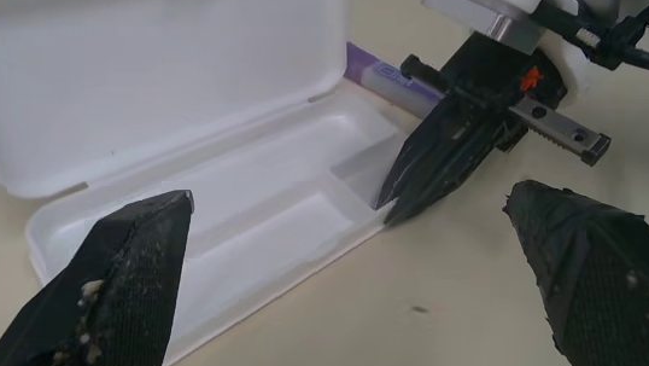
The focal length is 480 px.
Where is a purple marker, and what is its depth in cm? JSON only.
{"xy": [386, 79], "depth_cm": 34.4}
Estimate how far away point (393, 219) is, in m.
0.241
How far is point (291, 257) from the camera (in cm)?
21.8
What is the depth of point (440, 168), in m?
0.241
